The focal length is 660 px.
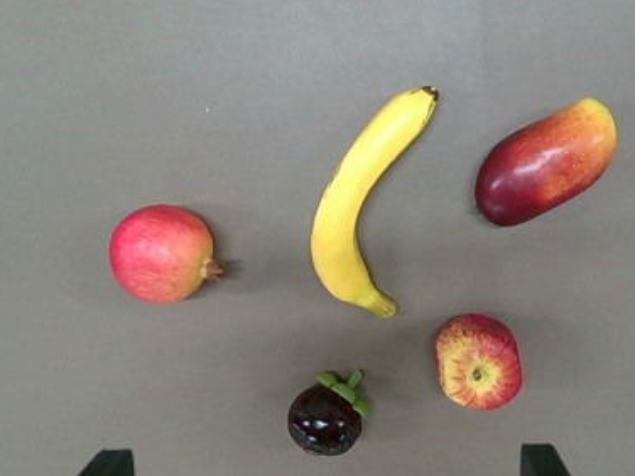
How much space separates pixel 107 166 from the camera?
22.11 inches

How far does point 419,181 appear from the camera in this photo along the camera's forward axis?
53.2 centimetres

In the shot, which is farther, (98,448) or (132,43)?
(98,448)

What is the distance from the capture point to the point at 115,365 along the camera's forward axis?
1.968 feet

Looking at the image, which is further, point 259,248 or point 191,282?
point 259,248

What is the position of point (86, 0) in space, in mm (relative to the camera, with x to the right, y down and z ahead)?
(-185, -191, 535)

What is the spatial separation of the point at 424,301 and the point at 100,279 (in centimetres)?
28.0

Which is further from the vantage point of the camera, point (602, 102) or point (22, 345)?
point (22, 345)

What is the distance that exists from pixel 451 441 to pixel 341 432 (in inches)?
4.36

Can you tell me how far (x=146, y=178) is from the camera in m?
0.560

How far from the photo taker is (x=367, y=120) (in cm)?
52.7

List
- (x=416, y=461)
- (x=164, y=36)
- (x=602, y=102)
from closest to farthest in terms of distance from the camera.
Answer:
(x=602, y=102), (x=164, y=36), (x=416, y=461)

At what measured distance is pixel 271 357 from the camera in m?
0.580

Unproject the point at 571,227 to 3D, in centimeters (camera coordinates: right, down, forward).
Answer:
(21.0, -0.9, 52.4)

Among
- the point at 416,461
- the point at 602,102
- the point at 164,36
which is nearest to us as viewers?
the point at 602,102

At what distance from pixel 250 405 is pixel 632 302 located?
1.120ft

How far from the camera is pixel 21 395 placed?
24.29 inches

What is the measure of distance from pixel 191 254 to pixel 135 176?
0.100 meters

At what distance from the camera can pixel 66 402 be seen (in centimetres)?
61.3

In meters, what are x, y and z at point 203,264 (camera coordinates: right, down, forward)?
(-0.088, 0.020, 0.521)

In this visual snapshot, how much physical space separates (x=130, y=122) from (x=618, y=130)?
0.398 m

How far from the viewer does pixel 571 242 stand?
0.526m

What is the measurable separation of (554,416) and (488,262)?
0.150m
